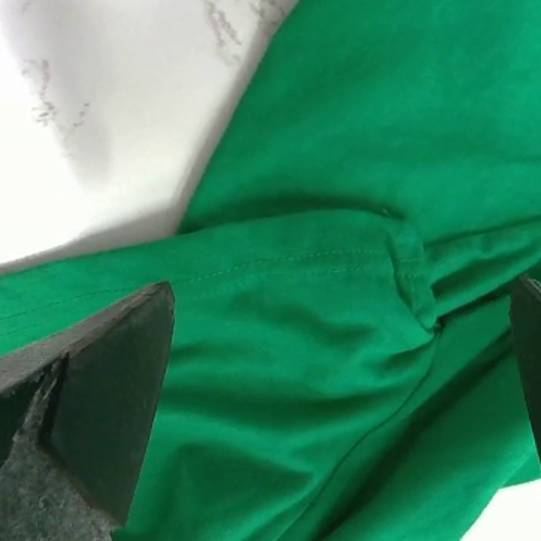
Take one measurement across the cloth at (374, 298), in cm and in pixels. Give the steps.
Actual span: about 17.5 cm
Opposite edges: (264, 59), (476, 517)
Span in pixels = sqrt((476 - 264)^2 + (517 - 59)^2) = 505 px
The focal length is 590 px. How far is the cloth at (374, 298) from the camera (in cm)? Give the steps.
Distance from the camera = focal length * actual span / span in pixels = 590 * 17.5 / 505 = 20.4 cm
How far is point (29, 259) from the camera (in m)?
0.178
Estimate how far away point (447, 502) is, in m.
0.210
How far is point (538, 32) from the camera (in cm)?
20.1
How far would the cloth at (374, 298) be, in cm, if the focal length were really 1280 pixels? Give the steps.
Distance from the camera = focal length * actual span / span in pixels = 1280 * 17.5 / 505 = 44.4 cm
